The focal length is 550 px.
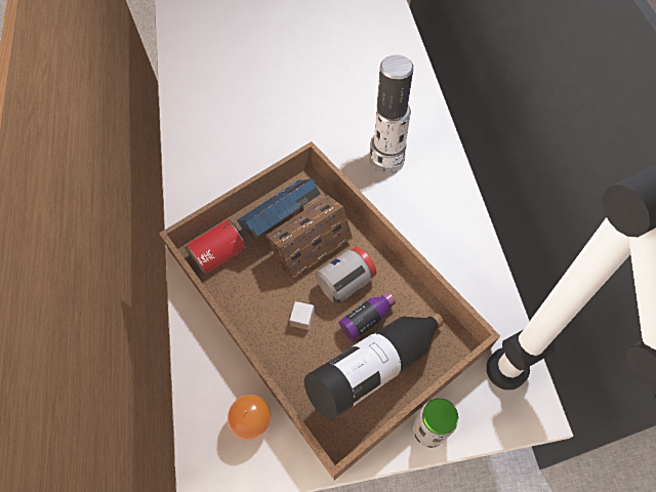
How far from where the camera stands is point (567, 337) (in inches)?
50.73

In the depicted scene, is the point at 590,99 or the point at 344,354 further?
the point at 590,99

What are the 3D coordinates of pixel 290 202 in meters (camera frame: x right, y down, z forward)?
(-0.078, -0.091, 1.145)

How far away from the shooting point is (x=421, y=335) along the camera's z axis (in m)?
1.02

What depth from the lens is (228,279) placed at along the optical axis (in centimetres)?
118.1

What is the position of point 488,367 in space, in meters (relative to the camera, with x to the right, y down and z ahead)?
(0.311, 0.236, 1.058)

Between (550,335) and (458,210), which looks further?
(458,210)

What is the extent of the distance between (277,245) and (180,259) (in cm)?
20.3

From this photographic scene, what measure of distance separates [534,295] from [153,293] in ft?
3.48

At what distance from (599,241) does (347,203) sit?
70.0cm

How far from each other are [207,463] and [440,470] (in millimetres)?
850

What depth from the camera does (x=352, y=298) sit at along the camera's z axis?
45.42 inches

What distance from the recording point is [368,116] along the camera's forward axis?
1.40 metres

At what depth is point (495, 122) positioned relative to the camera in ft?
4.89

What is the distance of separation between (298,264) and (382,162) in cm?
32.5

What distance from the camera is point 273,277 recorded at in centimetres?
118.2

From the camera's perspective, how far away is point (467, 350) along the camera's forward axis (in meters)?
1.09

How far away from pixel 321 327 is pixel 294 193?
284 millimetres

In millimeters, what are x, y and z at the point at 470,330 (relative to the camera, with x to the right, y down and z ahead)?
(289, 171, 1101)

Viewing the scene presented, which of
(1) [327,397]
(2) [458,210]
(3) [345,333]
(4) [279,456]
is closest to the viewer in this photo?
(1) [327,397]

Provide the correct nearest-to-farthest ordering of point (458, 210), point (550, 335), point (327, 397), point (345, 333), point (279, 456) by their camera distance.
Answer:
point (550, 335), point (327, 397), point (279, 456), point (345, 333), point (458, 210)

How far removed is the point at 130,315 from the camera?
4.416 ft

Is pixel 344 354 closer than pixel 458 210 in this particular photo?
Yes
